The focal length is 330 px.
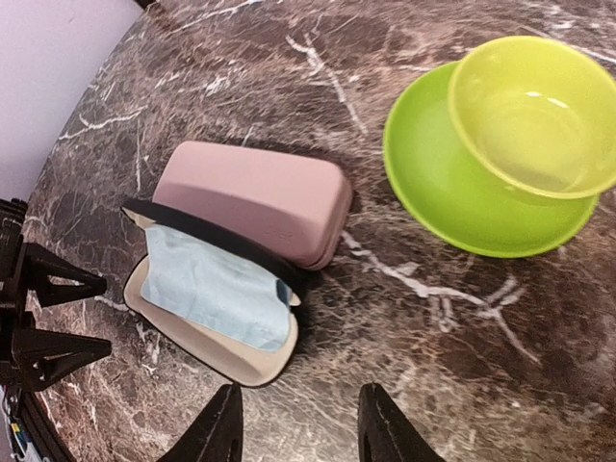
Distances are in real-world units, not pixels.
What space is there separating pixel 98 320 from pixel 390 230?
29.7 cm

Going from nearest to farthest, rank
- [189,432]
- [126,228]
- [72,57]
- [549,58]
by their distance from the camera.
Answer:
1. [189,432]
2. [549,58]
3. [126,228]
4. [72,57]

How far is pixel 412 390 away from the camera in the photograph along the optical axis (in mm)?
172

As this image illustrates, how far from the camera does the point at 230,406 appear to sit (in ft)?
0.273

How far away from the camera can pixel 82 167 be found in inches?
16.01

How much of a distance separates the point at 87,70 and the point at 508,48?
72.7cm

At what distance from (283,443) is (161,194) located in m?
0.215

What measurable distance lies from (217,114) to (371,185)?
7.17 inches

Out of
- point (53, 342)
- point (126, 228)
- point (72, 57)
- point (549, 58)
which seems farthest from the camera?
point (72, 57)

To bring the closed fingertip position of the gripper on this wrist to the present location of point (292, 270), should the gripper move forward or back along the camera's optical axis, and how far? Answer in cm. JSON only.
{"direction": "forward", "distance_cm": 8.3}

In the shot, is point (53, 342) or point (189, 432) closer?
point (189, 432)

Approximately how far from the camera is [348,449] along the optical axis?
0.566 ft

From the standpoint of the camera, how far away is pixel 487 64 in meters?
0.166

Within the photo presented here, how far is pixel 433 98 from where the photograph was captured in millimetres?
213

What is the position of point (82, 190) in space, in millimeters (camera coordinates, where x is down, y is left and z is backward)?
(-57, 298, -385)

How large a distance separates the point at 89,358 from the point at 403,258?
0.241 m

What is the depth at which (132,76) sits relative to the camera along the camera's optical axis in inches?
17.18

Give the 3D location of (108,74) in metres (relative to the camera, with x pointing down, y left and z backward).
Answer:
(-0.290, 0.353, -0.493)

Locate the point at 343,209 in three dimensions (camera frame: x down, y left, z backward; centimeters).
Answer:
(-1.4, -2.8, -20.8)

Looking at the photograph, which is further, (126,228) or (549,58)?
(126,228)

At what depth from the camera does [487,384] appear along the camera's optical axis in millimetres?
155

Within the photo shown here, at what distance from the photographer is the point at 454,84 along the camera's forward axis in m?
0.161

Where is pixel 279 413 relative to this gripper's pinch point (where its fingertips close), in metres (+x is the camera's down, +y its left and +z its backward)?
(0.069, 0.013, -0.104)

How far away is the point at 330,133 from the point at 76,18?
65.0 centimetres

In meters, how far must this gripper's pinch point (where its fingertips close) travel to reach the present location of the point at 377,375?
0.107

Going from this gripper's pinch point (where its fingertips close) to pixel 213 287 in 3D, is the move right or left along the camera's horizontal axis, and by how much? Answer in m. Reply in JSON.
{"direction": "left", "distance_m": 0.062}

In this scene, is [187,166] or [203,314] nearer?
[203,314]
